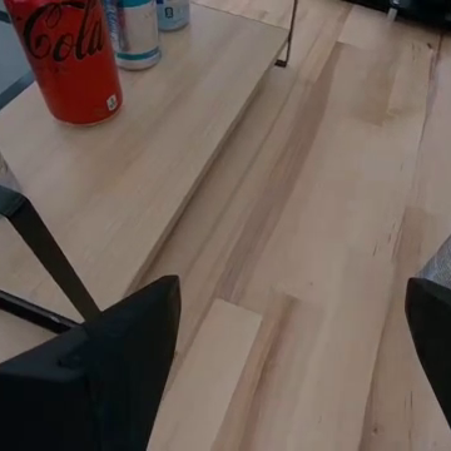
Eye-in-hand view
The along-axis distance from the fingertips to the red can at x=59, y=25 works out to 22.0 cm.
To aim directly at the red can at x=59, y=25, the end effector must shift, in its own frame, up.
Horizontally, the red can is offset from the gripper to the left.
